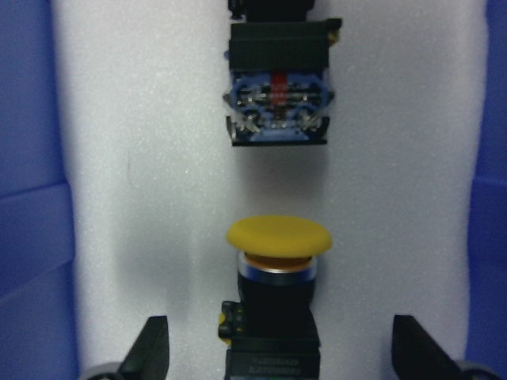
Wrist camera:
- How much left-right adjustment before the fingers are lined up with the yellow button?
- Probably 0.003m left.
- vertical offset, wrist-cam image, gripper line to the yellow button
- 0.042m up in the wrist view.
